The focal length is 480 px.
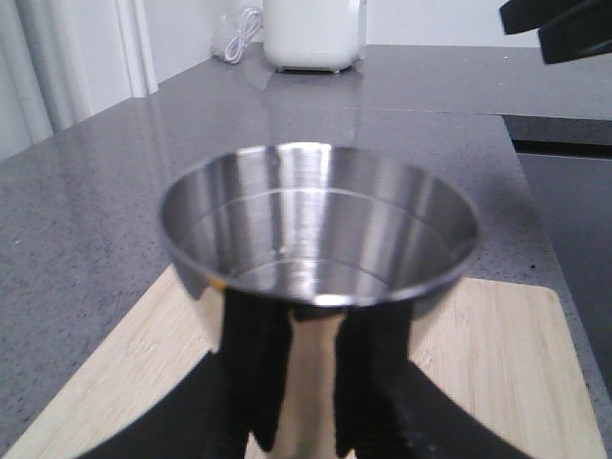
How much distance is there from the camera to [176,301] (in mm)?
329

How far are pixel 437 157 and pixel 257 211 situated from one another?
1.674ft

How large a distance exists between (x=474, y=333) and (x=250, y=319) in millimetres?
261

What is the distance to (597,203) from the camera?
75.2 cm

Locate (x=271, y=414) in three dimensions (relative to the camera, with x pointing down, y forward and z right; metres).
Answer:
(0.032, 0.083, -0.006)

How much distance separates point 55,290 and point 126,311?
68mm

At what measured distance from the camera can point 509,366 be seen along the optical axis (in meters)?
0.274

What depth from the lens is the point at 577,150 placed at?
0.744 meters

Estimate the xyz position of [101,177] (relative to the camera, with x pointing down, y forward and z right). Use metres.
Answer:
(-0.060, 0.556, -0.238)

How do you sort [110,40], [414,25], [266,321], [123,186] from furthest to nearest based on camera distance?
[414,25]
[110,40]
[123,186]
[266,321]

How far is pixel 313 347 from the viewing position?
0.222ft

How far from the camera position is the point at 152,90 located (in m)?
0.880

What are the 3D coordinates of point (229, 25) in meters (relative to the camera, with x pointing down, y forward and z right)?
(-0.485, 1.124, -0.181)

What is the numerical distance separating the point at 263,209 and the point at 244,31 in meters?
1.098

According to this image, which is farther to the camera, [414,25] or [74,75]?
[414,25]

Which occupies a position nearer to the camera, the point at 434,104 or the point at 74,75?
the point at 74,75

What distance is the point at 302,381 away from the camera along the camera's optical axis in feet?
0.243

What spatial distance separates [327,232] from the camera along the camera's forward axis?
0.414 ft

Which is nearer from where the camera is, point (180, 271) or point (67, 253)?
point (180, 271)

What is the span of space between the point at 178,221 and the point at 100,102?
77.9 centimetres

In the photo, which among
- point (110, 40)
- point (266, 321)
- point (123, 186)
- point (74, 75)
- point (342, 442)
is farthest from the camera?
point (110, 40)

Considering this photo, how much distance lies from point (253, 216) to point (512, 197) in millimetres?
439

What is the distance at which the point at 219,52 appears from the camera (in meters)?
1.109
